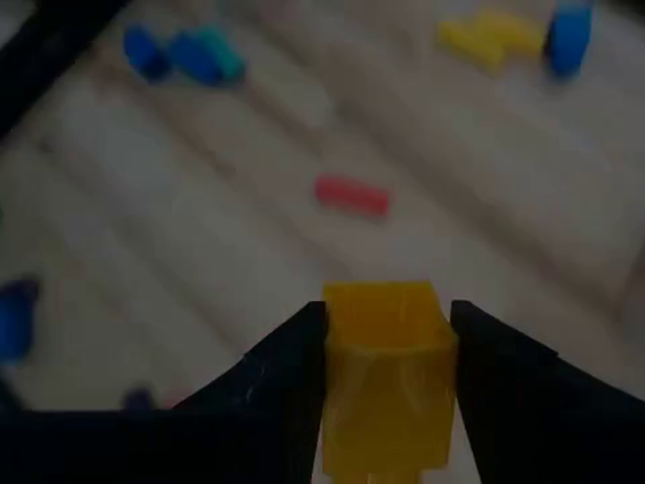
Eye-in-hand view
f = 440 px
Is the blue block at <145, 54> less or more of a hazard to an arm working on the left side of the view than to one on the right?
more
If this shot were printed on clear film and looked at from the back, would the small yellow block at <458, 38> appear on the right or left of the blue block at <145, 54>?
left
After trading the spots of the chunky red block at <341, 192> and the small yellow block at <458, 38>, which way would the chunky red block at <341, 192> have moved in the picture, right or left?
right
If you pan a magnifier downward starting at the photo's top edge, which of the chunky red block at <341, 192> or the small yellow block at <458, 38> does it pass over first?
the small yellow block
